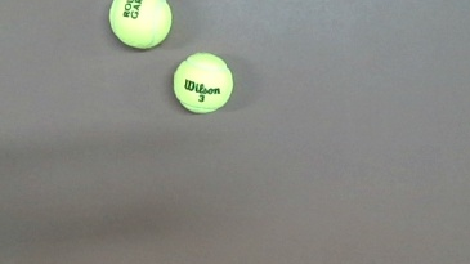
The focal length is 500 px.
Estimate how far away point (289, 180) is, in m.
0.63
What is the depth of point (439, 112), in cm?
61.4
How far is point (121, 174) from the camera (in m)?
0.63
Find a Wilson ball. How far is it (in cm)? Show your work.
Location: (202, 83)
Opposite edges: (173, 83), (233, 83)
Apparent size = 233 - 173 = 60 px
Actual size ≈ 6.7 cm
Depth = focal length · actual size / apparent size = 500 · 6.7 / 60 = 55.8 cm
